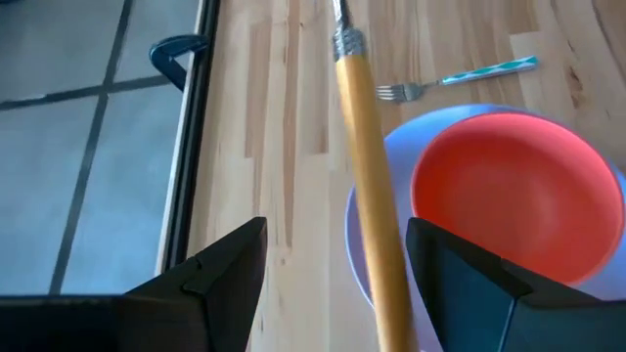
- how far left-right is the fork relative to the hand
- 0.09 m to the right.
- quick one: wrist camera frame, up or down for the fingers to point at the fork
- Up.
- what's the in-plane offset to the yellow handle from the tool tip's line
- 0.01 m to the right and 0.02 m up.
